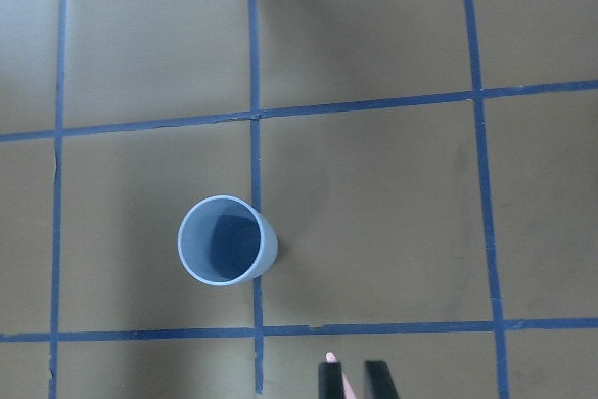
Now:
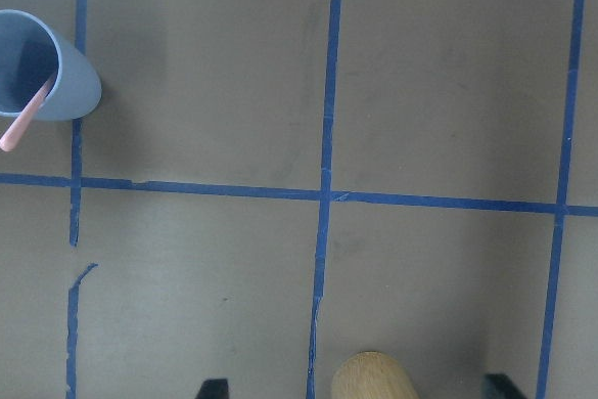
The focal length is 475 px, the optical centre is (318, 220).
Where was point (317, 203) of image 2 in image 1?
[491, 333]
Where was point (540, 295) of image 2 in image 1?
out of view
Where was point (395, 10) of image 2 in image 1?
[541, 142]
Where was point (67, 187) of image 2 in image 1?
[251, 337]
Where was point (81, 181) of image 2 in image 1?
[263, 330]
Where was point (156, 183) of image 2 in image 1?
[332, 327]
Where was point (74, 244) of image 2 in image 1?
[259, 391]
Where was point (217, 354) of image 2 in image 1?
out of view
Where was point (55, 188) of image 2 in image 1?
[240, 339]
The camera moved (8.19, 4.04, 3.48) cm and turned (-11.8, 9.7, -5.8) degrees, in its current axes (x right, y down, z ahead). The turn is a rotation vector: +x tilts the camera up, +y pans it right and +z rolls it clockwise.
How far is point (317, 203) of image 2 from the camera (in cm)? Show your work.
In image 1: (491, 333)
Lens distortion: small
Corrected for the turn = (491, 333) rotated by (11.8, -9.7, 5.8) degrees = (394, 242)
Parallax in x = 394 - 317 = 77 px
Pixels from centre = 394 - 318 = 76 px
Depth = (focal length * move right - pixels from centre * move ahead) / parallax = (475 * 8.19 - 76 * 3.48) / 77 = (3890.25 - 264.48) / 77 = 3625.77 / 77 = 47.1 cm
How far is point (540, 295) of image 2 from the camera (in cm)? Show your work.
In image 1: out of view, so can't triangulate
Estimated depth ~ 48.1 cm
